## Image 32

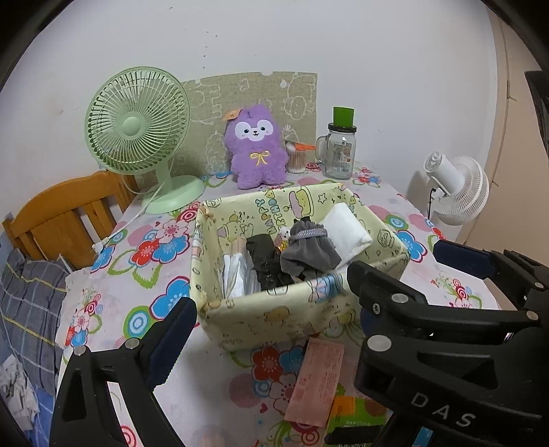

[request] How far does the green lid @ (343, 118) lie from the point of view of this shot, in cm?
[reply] Along the camera's viewing axis, the green lid @ (343, 118) is 42.5 cm out.
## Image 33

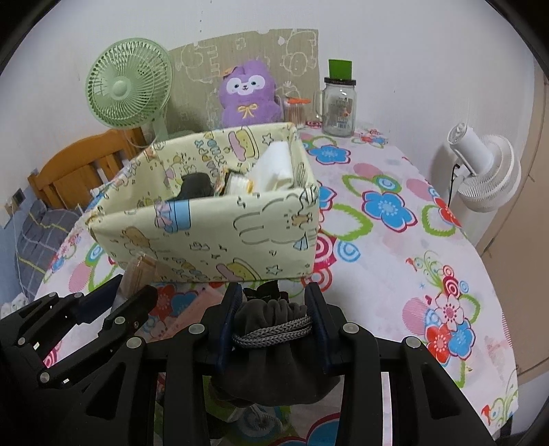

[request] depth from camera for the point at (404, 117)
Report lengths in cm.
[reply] From the viewpoint of this photo, the point at (404, 117) is 48.8 cm away.
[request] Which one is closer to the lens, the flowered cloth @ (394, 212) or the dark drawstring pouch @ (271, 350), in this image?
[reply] Depth-wise, of the flowered cloth @ (394, 212) and the dark drawstring pouch @ (271, 350), the nearer is the dark drawstring pouch.
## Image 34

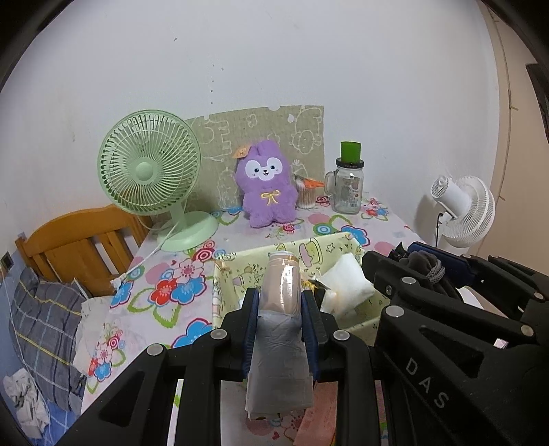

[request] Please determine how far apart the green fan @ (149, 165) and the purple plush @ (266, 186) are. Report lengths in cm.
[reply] As the crow flies, the green fan @ (149, 165) to the purple plush @ (266, 186) is 26.9 cm.
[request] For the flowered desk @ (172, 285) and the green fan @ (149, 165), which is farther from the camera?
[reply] For the flowered desk @ (172, 285) versus the green fan @ (149, 165), the deeper object is the flowered desk.
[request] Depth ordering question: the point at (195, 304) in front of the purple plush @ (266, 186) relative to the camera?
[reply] Yes.
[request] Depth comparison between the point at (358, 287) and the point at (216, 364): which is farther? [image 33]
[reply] Of the point at (358, 287) and the point at (216, 364), the camera is farther from the point at (358, 287).
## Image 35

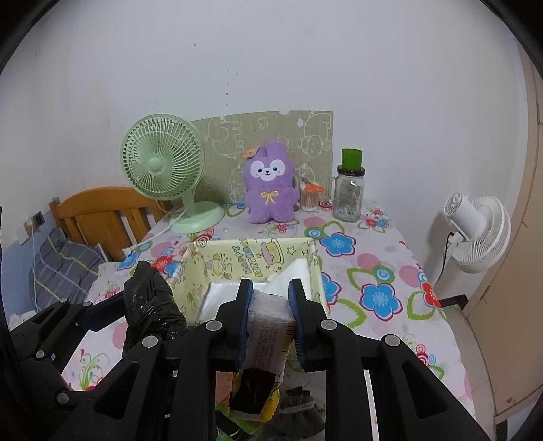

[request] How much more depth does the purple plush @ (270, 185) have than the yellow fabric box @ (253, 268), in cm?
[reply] Along the optical axis, the purple plush @ (270, 185) is offset behind the yellow fabric box @ (253, 268) by 18.3 cm.
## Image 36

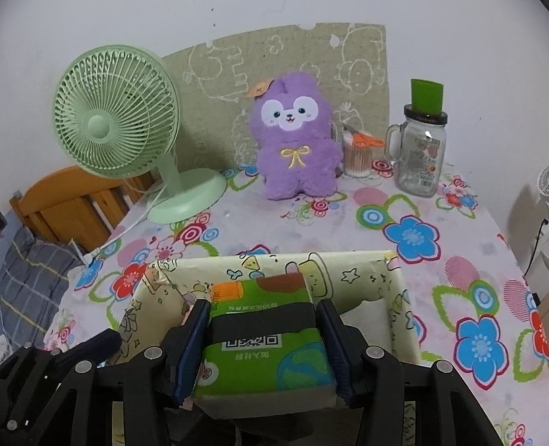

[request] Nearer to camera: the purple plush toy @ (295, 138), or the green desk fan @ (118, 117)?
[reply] The nearer to the camera, of the purple plush toy @ (295, 138) and the green desk fan @ (118, 117), is the green desk fan.
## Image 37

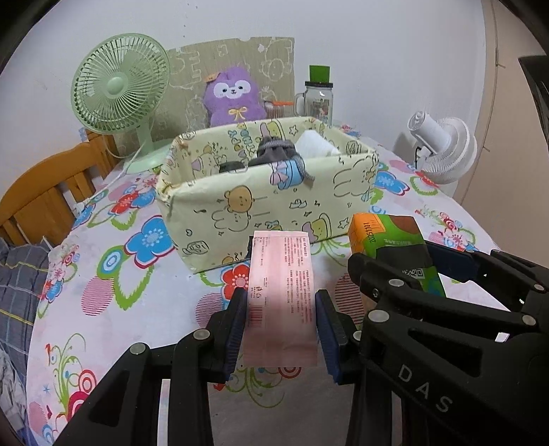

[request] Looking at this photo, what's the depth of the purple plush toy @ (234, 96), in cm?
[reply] The depth of the purple plush toy @ (234, 96) is 45.1 cm.
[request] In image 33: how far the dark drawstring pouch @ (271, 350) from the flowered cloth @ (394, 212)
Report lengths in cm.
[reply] Measured in 3D, the distance from the dark drawstring pouch @ (271, 350) to the flowered cloth @ (394, 212) is 24.5 cm.
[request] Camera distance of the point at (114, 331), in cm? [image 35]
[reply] In camera coordinates, the point at (114, 331) has a depth of 27.4 cm.
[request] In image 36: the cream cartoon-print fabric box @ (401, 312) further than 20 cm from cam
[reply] No.
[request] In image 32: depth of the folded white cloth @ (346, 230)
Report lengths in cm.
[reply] From the lens, the folded white cloth @ (346, 230) is about 23.0 cm away.
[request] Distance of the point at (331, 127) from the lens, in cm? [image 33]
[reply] The point at (331, 127) has a depth from the camera of 42.5 cm.
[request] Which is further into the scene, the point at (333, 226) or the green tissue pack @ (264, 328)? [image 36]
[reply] Of the two, the point at (333, 226) and the green tissue pack @ (264, 328), the farther is the point at (333, 226).
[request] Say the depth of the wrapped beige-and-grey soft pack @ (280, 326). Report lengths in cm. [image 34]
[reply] The distance between the lens and the wrapped beige-and-grey soft pack @ (280, 326) is 10.0 cm.
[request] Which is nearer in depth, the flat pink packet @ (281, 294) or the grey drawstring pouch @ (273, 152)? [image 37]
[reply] Of the grey drawstring pouch @ (273, 152) and the flat pink packet @ (281, 294), the one nearer the lens is the flat pink packet.
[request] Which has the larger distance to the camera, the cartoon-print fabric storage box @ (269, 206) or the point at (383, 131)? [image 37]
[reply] Of the cartoon-print fabric storage box @ (269, 206) and the point at (383, 131), the one sitting further away is the point at (383, 131).
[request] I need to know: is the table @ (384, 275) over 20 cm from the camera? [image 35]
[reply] Yes.
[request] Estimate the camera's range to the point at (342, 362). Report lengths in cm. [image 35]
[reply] Seen from the camera, the point at (342, 362) lies at a depth of 5.6 cm.
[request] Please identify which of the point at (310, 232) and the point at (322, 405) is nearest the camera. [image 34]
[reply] For the point at (310, 232) versus the point at (322, 405), closer to the camera is the point at (322, 405).
